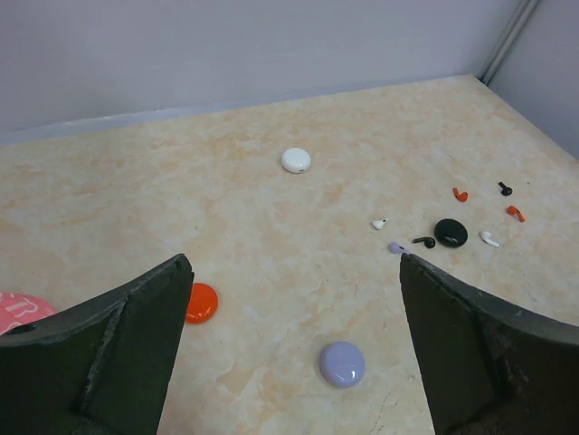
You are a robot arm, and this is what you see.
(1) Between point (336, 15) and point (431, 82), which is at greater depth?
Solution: Point (431, 82).
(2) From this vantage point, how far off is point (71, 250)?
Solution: 452 mm.
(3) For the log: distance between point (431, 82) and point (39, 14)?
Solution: 760 mm.
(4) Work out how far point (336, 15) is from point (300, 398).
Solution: 613 mm.
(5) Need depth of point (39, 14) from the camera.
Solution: 457 mm.
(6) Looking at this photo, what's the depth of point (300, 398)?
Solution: 381 mm.
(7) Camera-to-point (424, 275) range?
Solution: 115 mm.
